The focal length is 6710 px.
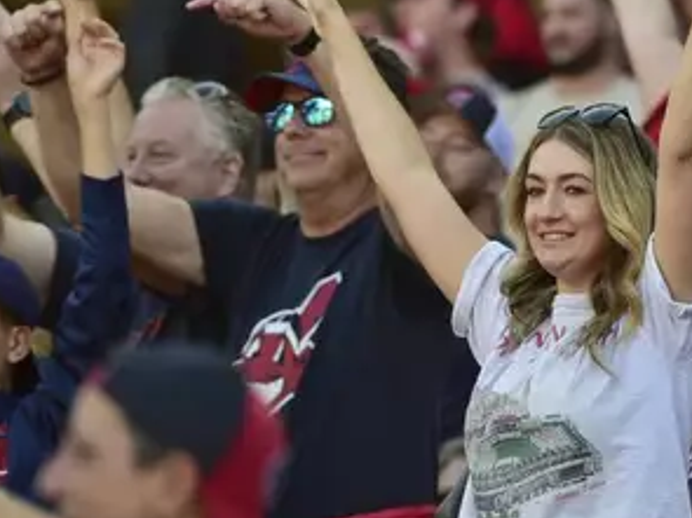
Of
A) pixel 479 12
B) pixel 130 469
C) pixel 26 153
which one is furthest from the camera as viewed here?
pixel 479 12

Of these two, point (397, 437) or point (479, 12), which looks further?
point (479, 12)

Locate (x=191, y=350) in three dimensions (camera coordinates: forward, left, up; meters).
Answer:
(8.70, 0.20, -0.12)

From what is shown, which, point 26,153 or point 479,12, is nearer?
point 26,153

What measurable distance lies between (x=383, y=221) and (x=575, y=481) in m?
2.48

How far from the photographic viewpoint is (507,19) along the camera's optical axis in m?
23.6

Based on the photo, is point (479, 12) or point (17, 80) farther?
point (479, 12)

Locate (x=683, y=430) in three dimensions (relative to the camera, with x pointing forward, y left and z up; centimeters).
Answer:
(1201, -61, -31)

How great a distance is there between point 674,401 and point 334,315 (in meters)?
2.21

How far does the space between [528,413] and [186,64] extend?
11.1 m

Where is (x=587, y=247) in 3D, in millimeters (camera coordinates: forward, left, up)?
(12111, -437, 21)

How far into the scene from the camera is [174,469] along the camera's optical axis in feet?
27.4

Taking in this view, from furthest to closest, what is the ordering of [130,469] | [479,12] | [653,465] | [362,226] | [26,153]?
1. [479,12]
2. [26,153]
3. [362,226]
4. [653,465]
5. [130,469]

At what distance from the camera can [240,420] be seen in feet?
27.7

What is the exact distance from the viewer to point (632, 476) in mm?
11817

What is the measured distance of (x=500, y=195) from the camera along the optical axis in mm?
16386

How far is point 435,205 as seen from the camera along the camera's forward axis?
12.7 m

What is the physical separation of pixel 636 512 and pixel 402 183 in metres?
1.12

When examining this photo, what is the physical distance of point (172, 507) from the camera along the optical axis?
330 inches

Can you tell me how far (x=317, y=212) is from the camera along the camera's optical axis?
1447 centimetres

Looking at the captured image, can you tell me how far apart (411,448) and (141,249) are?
3.33 feet

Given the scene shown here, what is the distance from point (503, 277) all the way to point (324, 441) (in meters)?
1.49

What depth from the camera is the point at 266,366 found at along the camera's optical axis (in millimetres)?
14082
